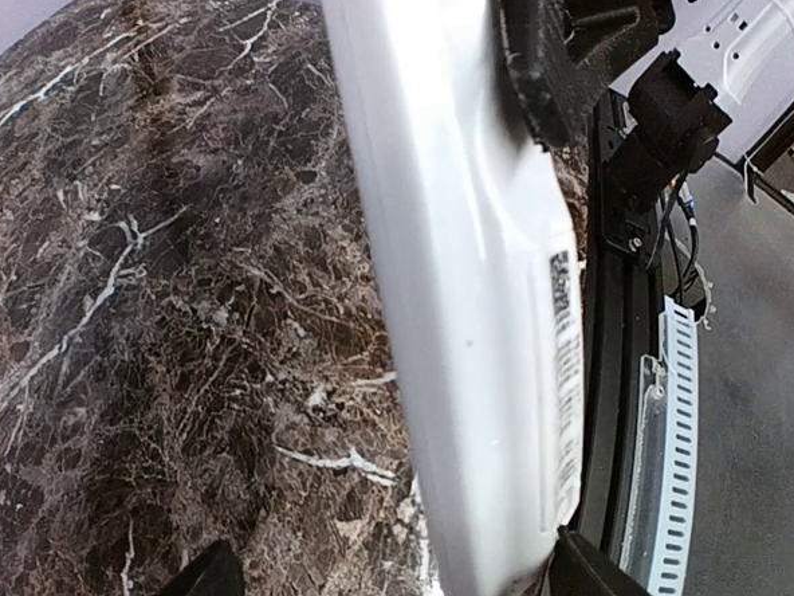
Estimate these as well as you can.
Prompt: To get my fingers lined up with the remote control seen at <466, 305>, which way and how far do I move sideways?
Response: right: 0.8cm

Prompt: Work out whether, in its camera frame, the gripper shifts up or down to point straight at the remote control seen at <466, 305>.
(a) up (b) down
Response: a

